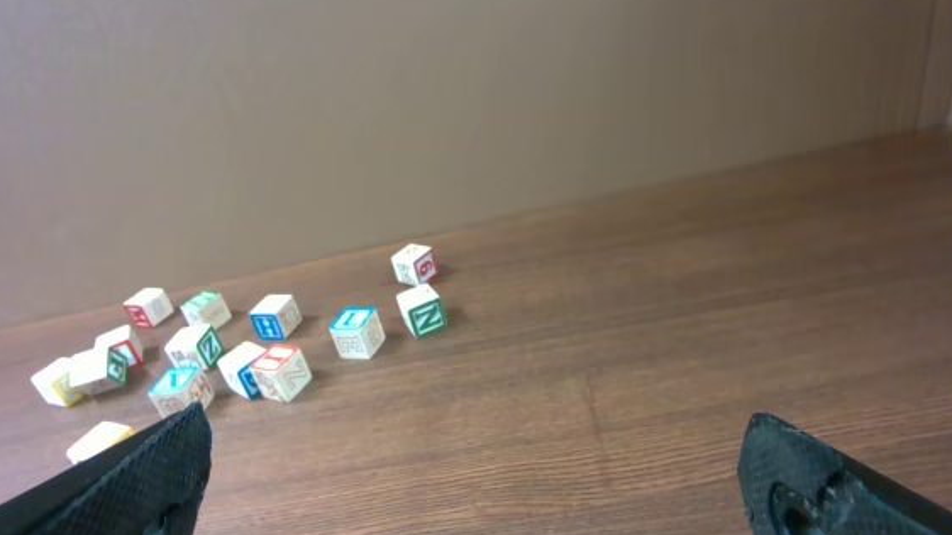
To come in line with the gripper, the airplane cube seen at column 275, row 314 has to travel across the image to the right.
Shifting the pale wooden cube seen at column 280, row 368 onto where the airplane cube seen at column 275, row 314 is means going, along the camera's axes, 0.03 metres left, 0.03 metres up and 0.08 metres forward.
